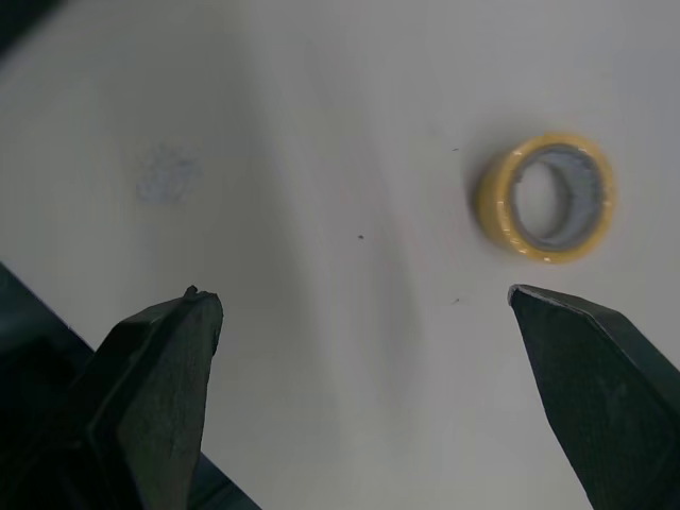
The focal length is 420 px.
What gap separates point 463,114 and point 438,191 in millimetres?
30

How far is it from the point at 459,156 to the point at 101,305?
14.5 centimetres

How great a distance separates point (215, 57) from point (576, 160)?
134mm

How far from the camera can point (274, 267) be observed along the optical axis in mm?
156

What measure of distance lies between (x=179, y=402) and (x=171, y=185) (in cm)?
10.2

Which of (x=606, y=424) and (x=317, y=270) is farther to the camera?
(x=317, y=270)

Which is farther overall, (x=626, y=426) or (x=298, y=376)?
(x=298, y=376)

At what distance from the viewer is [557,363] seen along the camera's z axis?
8.1cm

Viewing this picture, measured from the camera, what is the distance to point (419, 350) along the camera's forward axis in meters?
0.16

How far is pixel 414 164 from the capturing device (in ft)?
0.51

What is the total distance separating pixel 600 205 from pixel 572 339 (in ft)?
0.30

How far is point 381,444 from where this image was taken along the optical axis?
160 millimetres

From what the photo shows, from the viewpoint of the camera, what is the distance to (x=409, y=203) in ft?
0.51

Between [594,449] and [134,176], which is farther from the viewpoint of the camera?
[134,176]

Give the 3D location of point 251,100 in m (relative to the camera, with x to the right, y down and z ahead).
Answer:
(-0.031, -0.057, 0.151)

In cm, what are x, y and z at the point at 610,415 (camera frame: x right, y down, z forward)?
(4.3, 2.5, 6.5)

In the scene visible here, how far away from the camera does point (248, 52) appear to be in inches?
5.88

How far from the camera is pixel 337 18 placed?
15.0 cm

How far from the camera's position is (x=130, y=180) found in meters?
0.15

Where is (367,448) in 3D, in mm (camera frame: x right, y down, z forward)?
(11, 73, 161)

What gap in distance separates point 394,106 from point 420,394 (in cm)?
10.9
